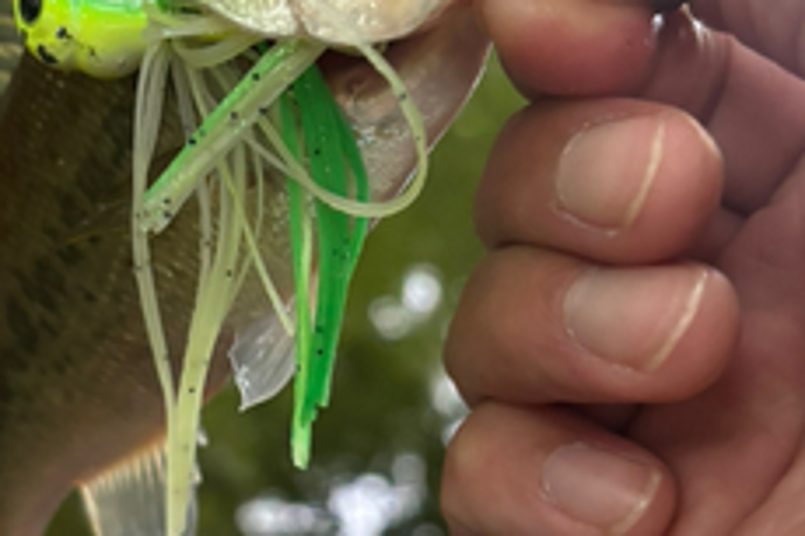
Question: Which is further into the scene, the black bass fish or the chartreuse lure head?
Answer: The black bass fish

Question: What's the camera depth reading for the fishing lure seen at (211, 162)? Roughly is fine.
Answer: 18 cm

